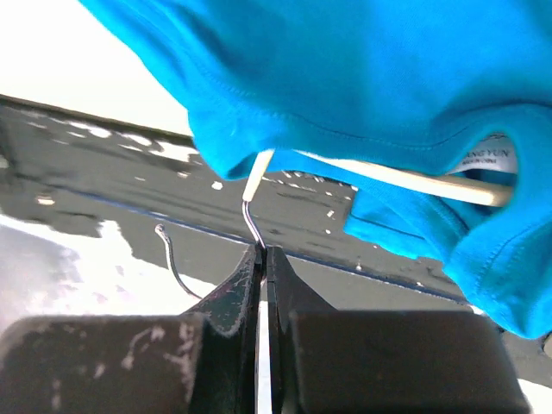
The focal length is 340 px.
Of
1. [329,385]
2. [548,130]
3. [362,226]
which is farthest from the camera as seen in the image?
[362,226]

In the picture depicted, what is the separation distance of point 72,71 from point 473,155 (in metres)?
0.24

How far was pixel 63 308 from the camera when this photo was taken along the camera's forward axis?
38.0 centimetres

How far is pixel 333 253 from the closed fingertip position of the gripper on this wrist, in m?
0.09

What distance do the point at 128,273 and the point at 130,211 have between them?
7.3 cm

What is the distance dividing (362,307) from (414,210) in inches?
3.68

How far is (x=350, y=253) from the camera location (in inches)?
8.75

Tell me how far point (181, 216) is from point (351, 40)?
173 mm

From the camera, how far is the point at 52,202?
0.29 meters

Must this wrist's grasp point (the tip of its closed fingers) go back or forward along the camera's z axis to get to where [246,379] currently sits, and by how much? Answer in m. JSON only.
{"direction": "back", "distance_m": 0.096}

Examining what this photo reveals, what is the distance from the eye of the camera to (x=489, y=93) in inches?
5.01

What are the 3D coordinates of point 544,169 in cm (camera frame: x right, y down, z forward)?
(9.2, -1.4, 11.4)

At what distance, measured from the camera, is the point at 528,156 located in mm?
116

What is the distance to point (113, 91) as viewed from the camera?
22.1cm

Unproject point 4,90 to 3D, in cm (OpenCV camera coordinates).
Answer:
(-20.5, -9.0, 25.3)

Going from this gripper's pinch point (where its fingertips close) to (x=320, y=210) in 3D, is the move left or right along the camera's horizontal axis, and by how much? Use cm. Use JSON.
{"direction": "right", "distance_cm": 3.2}

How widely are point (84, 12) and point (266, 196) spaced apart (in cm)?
15.6

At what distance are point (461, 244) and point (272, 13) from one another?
0.13 metres

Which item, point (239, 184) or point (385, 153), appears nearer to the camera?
point (385, 153)

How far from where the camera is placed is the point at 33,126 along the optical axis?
259 millimetres

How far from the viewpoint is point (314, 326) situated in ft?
0.11

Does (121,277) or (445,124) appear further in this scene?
(121,277)

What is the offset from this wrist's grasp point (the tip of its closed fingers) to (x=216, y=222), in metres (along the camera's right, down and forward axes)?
(-0.040, -0.011, 0.098)

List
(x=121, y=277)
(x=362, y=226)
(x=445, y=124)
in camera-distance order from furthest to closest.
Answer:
(x=121, y=277)
(x=362, y=226)
(x=445, y=124)

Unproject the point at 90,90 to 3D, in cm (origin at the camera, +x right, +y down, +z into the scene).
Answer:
(-12.5, -8.1, 22.7)

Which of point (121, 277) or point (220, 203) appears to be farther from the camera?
point (121, 277)

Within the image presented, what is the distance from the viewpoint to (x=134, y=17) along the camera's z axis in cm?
15.2
